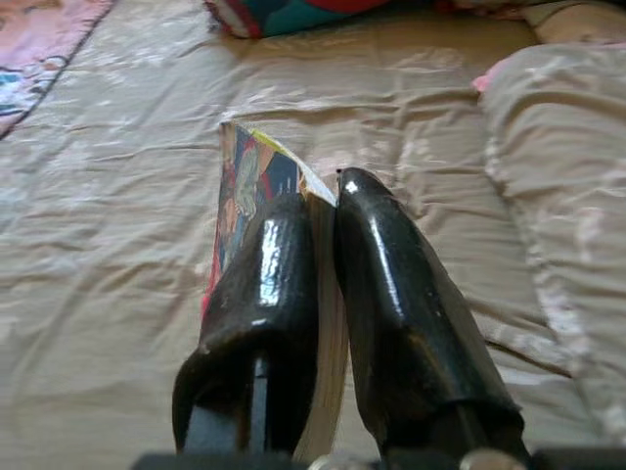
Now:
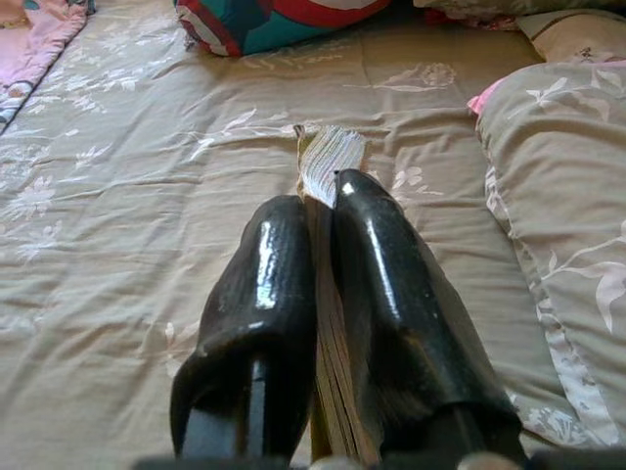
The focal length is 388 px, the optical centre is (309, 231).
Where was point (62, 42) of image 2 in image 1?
[91, 22]
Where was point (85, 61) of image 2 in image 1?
[113, 40]
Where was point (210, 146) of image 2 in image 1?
[233, 117]
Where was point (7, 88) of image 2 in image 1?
[42, 62]
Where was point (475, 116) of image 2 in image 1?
[479, 93]
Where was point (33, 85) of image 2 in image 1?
[66, 60]
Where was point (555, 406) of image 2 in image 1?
[538, 334]
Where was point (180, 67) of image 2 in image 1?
[203, 47]
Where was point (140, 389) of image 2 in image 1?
[174, 316]
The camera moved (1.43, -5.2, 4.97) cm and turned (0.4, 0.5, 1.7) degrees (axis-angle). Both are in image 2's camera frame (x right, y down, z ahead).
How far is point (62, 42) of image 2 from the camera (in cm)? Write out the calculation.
Match in image 1: (91, 22)
Lens distortion: small
With the camera's turn undone = (91, 22) rotated by (-0.4, -0.5, -1.7) degrees = (81, 31)
Shift in x = 81 - 62 = 19 px
Pixels from centre = 81 - 309 = -228 px
Depth = (focal length · move right - pixels from centre · move ahead) / shift = (388 · 1.43 - (-228) · 4.97) / 19 = (554.84 - (-1133.16)) / 19 = 1688 / 19 = 88.8 cm
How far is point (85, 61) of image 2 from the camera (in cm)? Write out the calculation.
Match in image 1: (113, 40)
Lens distortion: small
With the camera's turn undone = (113, 40) rotated by (-0.4, -0.5, -1.7) degrees = (104, 48)
Shift in x = 104 - 85 = 19 px
Pixels from centre = 104 - 309 = -205 px
Depth = (focal length · move right - pixels from centre · move ahead) / shift = (388 · 1.43 - (-205) · 4.97) / 19 = (554.84 - (-1018.85)) / 19 = 1573.69 / 19 = 82.8 cm
